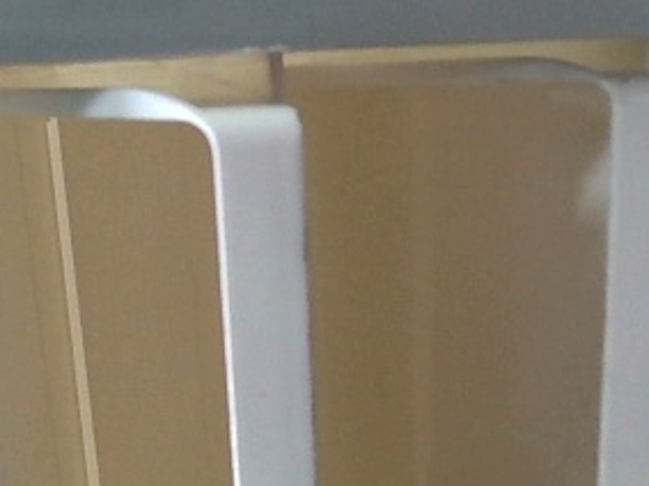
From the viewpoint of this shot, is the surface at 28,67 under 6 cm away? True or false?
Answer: False
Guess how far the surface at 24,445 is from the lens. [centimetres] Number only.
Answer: 20.6
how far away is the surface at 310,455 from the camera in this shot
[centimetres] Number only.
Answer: 13.0
